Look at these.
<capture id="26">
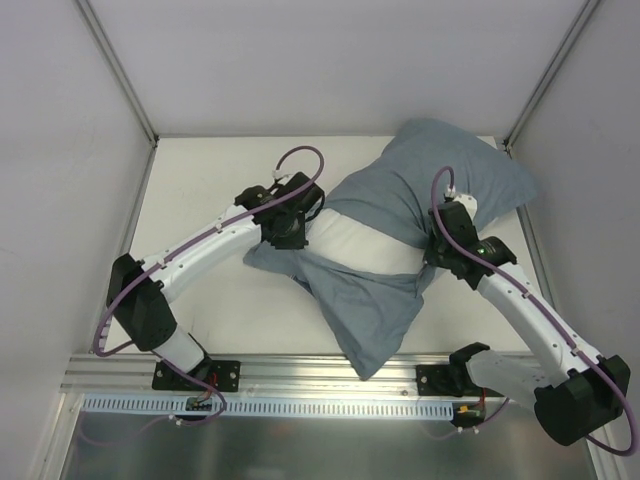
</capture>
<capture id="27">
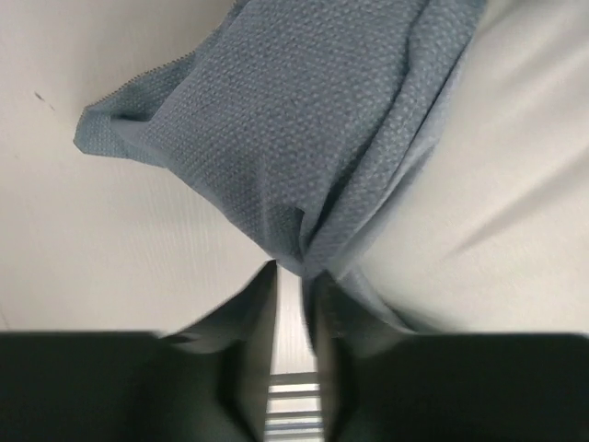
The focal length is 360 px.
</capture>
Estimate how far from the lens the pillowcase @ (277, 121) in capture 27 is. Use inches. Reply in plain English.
Estimated at 6.6 inches.

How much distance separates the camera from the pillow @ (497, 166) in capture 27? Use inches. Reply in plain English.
Approximately 11.0 inches.

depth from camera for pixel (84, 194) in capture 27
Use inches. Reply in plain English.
Estimated at 11.1 inches.

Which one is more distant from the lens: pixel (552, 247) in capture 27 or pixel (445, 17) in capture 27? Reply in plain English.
Pixel (552, 247) in capture 27 is more distant.

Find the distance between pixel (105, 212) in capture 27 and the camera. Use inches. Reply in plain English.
Looks like 11.4 inches.

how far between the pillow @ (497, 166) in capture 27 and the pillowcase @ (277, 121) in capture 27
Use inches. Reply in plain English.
That's roughly 7.8 inches.

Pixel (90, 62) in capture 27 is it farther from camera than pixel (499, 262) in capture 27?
no

